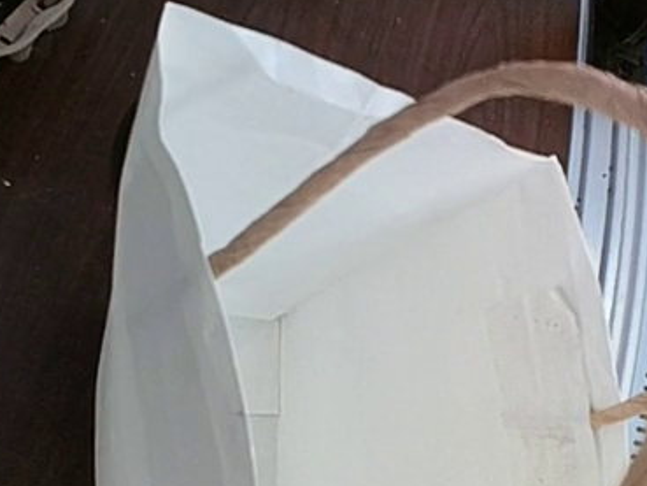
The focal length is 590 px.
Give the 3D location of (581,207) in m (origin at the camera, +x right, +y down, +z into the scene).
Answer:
(0.212, -0.030, 0.454)

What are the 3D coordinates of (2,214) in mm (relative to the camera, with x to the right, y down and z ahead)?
(-234, -22, 388)

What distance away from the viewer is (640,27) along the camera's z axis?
48.2 centimetres

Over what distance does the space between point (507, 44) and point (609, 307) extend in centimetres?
24.4

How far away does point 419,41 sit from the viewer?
0.480 meters

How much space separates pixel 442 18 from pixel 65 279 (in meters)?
0.378

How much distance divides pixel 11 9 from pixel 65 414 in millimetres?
285

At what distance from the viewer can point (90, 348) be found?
0.371 meters

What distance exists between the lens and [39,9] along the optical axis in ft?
1.366

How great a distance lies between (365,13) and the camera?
0.482m

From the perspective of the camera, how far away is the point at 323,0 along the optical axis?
48.0 cm

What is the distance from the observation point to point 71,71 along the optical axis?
43.0cm

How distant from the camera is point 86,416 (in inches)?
14.04

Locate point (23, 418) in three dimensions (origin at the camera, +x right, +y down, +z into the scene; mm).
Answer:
(-201, 117, 349)

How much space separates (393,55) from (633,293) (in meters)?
0.278

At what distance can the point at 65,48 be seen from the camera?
43.5 centimetres
